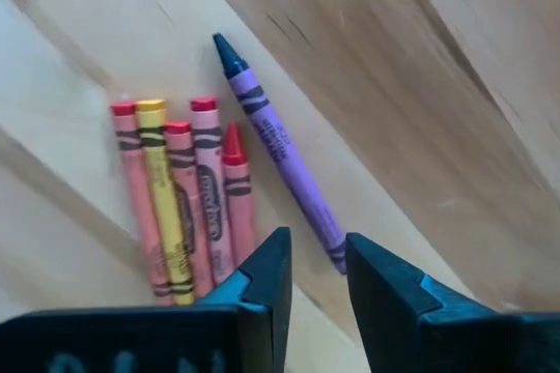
How far should I advance the hand so its fingertips are level with the purple crayon (centimeters)?
1.2
Which direction and how far sideways to align the fingertips with the purple crayon (centimeters)? Use signs: + is right.
-1.4
How far above or below the gripper's pointing line is the purple crayon in the wrist camera image (centimeters)? Count down as positive.
-3.0
